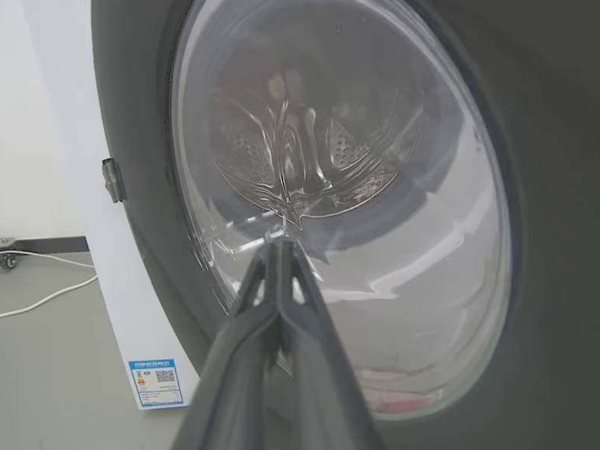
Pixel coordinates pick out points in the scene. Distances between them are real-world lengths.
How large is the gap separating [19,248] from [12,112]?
400 millimetres

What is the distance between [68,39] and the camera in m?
0.362

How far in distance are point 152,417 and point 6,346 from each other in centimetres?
41.4

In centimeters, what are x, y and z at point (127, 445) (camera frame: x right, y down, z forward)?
(-28.1, 36.0, 60.0)

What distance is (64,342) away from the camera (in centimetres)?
80.2

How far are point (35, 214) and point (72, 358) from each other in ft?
1.626

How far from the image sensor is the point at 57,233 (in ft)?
3.535

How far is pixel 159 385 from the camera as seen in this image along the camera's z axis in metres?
0.599

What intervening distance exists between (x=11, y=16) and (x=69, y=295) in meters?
0.659

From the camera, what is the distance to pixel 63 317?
87.1 cm

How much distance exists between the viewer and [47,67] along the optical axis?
0.372 metres

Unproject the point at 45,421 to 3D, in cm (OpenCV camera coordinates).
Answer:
(-44.5, 34.3, 63.7)

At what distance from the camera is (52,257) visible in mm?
1086

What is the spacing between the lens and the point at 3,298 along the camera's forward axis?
0.929 m

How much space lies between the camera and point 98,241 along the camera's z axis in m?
0.467

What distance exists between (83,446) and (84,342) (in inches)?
10.05

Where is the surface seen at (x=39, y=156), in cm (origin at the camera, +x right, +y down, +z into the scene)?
(-67.9, -17.8, 96.7)
